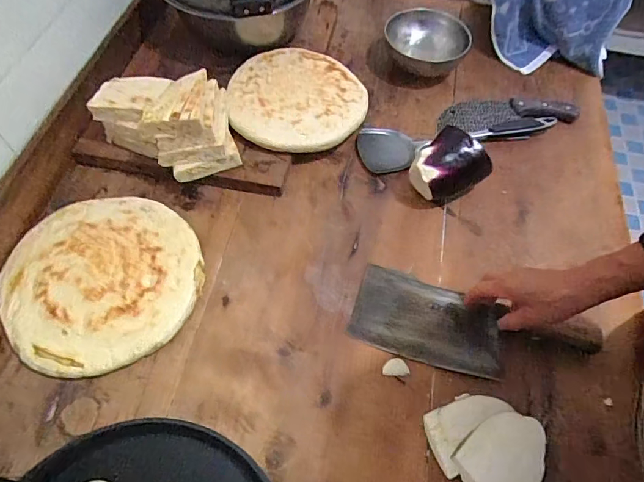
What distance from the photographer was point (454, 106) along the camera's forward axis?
2.563ft

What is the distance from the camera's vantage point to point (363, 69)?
80.5 centimetres

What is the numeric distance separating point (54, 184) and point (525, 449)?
0.713m

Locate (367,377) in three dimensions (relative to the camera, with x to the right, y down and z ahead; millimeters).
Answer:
(55, 167, 533)

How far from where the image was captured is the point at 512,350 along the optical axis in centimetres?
54.8

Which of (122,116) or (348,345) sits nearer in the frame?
(348,345)

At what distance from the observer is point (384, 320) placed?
1.869ft

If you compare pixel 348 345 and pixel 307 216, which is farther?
pixel 307 216

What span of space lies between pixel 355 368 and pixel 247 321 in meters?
0.150

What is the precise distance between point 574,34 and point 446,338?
0.668 metres

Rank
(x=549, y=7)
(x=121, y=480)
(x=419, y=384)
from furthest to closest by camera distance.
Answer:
(x=549, y=7), (x=419, y=384), (x=121, y=480)

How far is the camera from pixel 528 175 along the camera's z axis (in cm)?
71.4

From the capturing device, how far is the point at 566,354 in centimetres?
54.9

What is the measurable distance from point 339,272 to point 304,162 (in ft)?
0.662

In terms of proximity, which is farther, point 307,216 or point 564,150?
point 564,150

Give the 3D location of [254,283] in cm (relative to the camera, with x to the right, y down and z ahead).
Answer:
(-9.2, 5.8, 59.7)

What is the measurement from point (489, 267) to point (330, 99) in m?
0.357

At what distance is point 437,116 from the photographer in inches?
30.99

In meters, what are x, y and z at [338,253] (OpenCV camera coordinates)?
(0.024, 0.018, 0.625)

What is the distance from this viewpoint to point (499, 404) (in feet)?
1.615

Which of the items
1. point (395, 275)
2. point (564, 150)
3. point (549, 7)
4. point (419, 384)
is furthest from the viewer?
point (549, 7)

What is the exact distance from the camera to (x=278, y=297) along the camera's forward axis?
58.8cm

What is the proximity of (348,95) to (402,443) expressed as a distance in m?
0.514
